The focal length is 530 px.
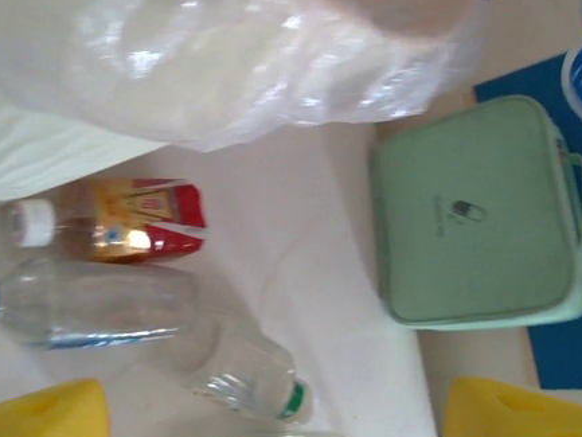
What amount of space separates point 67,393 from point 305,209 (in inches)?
20.41

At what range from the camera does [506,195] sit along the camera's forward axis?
1.971 ft

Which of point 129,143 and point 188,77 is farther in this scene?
point 129,143

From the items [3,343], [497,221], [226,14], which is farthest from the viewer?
[497,221]

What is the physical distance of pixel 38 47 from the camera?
0.362ft

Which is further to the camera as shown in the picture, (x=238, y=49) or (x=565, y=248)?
(x=565, y=248)

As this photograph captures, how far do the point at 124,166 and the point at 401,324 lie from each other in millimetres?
404

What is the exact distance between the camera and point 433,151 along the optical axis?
0.67m

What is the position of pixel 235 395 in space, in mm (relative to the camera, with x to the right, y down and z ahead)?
(-41, 130, 387)

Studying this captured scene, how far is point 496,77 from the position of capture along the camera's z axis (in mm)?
728

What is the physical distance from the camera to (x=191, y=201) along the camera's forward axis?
1.283 ft

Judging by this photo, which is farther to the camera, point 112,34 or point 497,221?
point 497,221

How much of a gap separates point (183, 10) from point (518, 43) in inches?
28.12

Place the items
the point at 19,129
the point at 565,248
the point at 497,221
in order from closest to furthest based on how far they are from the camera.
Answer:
1. the point at 19,129
2. the point at 565,248
3. the point at 497,221

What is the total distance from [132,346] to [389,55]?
324 mm

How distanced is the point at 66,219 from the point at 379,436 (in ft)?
1.49

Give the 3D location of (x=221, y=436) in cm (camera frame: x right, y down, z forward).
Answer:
(-5.8, 18.2, 44.1)

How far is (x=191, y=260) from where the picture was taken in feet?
1.49

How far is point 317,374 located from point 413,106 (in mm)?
424

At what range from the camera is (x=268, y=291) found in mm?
522

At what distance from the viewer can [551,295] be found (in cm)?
55.4

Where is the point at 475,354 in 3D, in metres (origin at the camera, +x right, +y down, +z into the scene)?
(0.254, 0.187, 0.742)

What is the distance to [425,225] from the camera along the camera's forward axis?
0.66 meters
